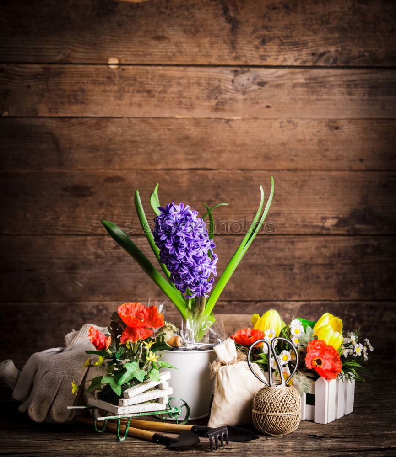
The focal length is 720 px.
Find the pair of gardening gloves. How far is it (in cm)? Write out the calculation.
Position in the image: (55, 379)
Edge pixels: (29, 416), (95, 327)
Size in pixels = √((95 - 29)² + (416 - 327)²) = 111 px
Physical size ≈ 19.5 cm
Distance = focal length · physical size / size in pixels = 720 · 19.5 / 111 = 126.5 cm
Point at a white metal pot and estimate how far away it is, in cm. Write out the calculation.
Position in the image: (191, 379)
Edge pixels: (185, 351), (200, 417)
Size in pixels = √((200 - 185)² + (417 - 351)²) = 68 px
Physical size ≈ 12.0 cm
Distance = focal length · physical size / size in pixels = 720 · 12.0 / 68 = 127.1 cm
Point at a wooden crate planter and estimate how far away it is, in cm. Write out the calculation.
Position in the image: (138, 397)
Edge pixels: (89, 406), (172, 389)
Size in pixels = √((172 - 89)² + (406 - 389)²) = 85 px
Physical size ≈ 13.6 cm
Distance = focal length · physical size / size in pixels = 720 · 13.6 / 85 = 115.2 cm
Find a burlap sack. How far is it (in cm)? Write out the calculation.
Position in the image: (234, 394)
Edge pixels: (224, 425), (245, 361)
Size in pixels = √((245 - 224)² + (425 - 361)²) = 67 px
Physical size ≈ 11.4 cm
Distance = focal length · physical size / size in pixels = 720 · 11.4 / 67 = 122.5 cm
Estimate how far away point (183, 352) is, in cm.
123.9
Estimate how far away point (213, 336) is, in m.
1.302
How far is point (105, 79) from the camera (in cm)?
165.2
